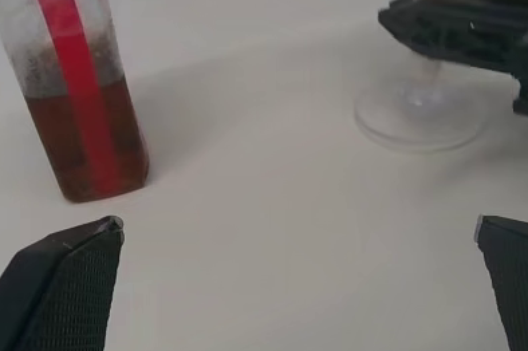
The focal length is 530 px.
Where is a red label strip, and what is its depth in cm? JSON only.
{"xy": [51, 4], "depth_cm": 19.4}
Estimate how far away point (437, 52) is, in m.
0.23
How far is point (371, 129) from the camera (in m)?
0.29
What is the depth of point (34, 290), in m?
0.07
